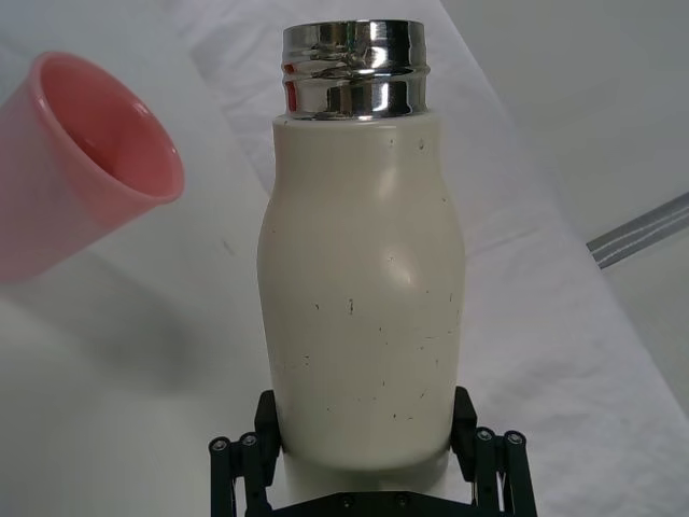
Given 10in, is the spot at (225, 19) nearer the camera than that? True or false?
False.

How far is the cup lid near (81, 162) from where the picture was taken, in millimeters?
139mm.

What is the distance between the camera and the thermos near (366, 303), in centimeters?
11.3cm.

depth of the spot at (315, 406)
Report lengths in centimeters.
13.2cm.

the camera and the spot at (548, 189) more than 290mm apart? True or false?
True.

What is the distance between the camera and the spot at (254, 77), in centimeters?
59.0cm.

